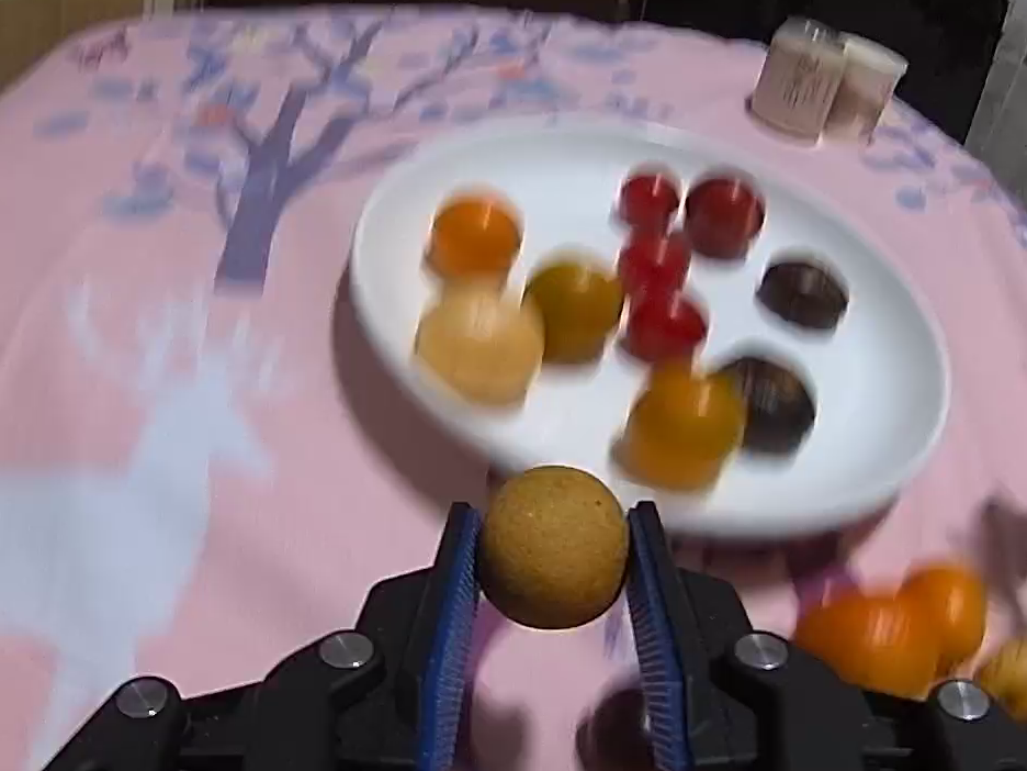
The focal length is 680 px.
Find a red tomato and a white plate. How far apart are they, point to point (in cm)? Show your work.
Red tomato: at (666, 325), depth: about 25.3 cm
White plate: at (879, 375), depth: about 27.7 cm
Offset in the image plane: about 10.5 cm
Depth offset = 27.7 - 25.3 = 2.4 cm
Straight-line distance = sqrt(offset in the image plane^2 + depth offset^2) = sqrt(10.5^2 + 2.4^2) = 10.8 cm
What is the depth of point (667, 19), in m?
1.233
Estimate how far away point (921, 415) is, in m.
0.240
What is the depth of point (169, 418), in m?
0.204
